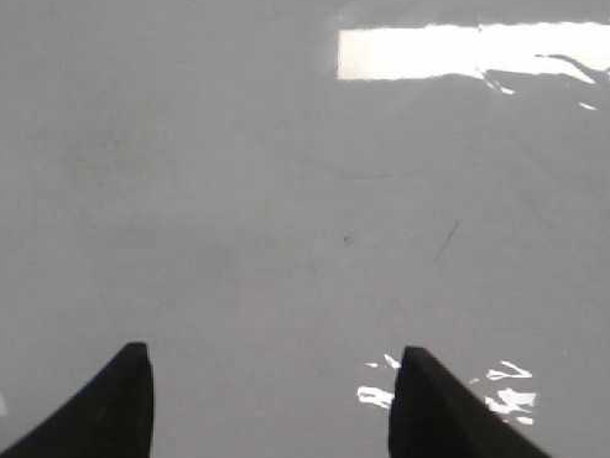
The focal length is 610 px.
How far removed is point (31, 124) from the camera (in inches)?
8.89

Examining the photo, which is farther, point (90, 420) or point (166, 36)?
point (166, 36)

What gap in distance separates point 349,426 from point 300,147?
0.335ft

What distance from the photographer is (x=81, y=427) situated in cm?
8.1

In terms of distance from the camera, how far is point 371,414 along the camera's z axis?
0.219 m

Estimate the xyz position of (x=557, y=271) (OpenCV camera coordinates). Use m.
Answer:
(0.091, 0.015, 0.228)

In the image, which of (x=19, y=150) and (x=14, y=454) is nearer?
(x=14, y=454)

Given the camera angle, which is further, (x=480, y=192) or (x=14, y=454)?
(x=480, y=192)

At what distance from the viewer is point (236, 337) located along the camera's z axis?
0.221 m

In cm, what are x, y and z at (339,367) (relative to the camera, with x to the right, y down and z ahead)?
(1.2, 4.9, 22.1)

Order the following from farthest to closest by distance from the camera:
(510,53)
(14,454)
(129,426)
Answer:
(510,53), (129,426), (14,454)

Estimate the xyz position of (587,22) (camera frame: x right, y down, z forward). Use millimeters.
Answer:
(108, -79, 240)

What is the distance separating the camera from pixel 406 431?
0.107m

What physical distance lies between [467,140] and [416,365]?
146mm

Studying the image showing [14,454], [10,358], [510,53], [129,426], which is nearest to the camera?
[14,454]

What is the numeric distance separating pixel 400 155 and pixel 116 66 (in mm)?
113

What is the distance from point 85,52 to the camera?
0.230 m

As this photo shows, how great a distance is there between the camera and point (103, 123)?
8.94 inches

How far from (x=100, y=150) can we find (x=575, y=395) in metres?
0.193

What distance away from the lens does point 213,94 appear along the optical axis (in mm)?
230

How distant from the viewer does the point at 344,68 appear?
234mm

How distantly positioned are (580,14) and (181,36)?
0.154 meters

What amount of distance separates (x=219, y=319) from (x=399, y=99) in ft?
0.350
